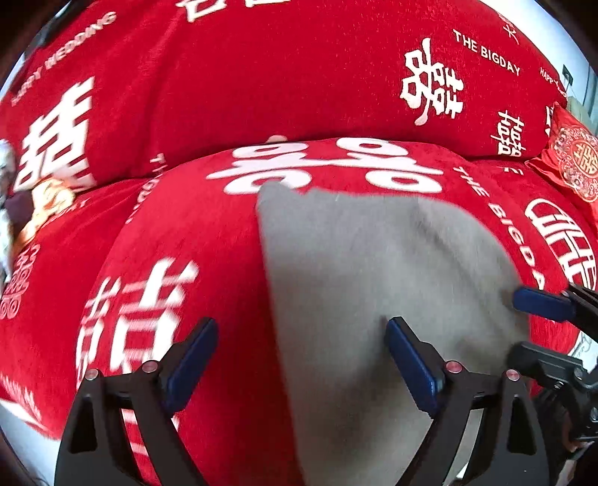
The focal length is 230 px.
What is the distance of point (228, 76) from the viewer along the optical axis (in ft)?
0.953

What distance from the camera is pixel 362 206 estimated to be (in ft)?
0.612

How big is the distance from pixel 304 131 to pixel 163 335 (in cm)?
40.4

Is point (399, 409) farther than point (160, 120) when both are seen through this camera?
No

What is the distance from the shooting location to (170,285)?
19.6 cm

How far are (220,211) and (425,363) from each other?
0.854 ft

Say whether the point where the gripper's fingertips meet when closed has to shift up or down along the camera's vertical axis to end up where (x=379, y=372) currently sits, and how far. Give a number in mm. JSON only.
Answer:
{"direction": "down", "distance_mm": 28}

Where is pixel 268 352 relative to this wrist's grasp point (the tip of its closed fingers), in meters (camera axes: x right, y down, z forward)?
(-0.024, 0.038, 0.030)

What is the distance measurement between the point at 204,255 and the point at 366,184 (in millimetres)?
223

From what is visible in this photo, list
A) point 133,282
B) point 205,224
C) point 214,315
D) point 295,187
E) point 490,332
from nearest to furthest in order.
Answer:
point 490,332, point 214,315, point 133,282, point 205,224, point 295,187

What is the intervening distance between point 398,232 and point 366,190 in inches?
5.37

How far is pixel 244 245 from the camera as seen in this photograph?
0.226 metres

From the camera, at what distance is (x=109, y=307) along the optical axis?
185 mm

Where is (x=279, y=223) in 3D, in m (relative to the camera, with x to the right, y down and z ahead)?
(-0.017, -0.024, 0.174)

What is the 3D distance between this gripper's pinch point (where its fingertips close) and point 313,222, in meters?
0.072

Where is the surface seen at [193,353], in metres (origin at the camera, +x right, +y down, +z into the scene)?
(-0.046, 0.042, 0.085)

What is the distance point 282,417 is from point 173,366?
10.1 centimetres

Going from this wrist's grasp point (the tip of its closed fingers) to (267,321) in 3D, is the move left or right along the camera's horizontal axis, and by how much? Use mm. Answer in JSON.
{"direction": "left", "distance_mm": 27}

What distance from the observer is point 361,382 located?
0.348ft

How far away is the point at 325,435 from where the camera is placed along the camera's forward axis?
9.5 cm

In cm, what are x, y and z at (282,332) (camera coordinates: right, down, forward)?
(-1.1, 4.5, 12.9)

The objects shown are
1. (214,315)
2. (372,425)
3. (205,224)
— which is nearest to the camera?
(372,425)

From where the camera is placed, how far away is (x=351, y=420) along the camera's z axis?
0.316ft

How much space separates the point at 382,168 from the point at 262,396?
1.115 feet

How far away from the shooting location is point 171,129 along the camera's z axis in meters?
0.338

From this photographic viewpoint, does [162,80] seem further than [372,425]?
Yes

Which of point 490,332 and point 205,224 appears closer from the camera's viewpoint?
point 490,332
